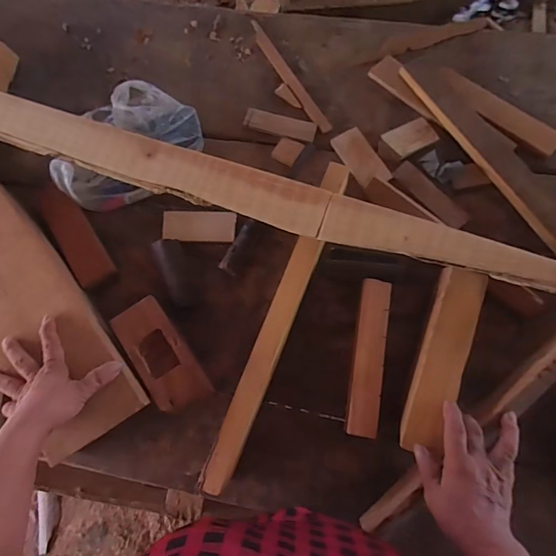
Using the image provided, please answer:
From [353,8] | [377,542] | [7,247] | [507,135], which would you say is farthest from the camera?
[353,8]

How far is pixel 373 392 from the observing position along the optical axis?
1.683 feet

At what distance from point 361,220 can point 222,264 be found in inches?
7.94

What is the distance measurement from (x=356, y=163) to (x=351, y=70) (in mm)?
195

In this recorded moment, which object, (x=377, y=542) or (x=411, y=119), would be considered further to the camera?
(x=411, y=119)

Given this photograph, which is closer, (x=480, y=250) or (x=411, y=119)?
(x=480, y=250)

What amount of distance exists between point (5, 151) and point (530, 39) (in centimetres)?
93.2

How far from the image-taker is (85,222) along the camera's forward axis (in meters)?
0.627

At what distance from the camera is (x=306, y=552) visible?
259 mm

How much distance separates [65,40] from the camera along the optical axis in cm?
77.0

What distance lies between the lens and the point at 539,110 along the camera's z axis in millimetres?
694

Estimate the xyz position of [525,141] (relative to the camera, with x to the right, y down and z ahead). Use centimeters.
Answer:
(38.2, -21.1, 64.8)

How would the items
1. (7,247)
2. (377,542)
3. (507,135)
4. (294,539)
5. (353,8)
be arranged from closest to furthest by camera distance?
1. (294,539)
2. (377,542)
3. (7,247)
4. (507,135)
5. (353,8)

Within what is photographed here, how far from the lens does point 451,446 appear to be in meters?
0.444

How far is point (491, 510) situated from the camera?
0.405 m

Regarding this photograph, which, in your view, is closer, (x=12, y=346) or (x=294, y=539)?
(x=294, y=539)

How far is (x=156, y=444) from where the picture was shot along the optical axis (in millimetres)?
562

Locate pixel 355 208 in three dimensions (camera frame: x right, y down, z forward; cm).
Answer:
(10.0, -8.9, 53.5)

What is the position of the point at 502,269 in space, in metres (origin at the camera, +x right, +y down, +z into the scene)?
(0.266, -0.010, 0.497)

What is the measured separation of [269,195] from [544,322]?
41.6cm

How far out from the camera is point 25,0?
0.817 metres

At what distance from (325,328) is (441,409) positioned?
7.07 inches

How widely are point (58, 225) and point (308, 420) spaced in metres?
0.458
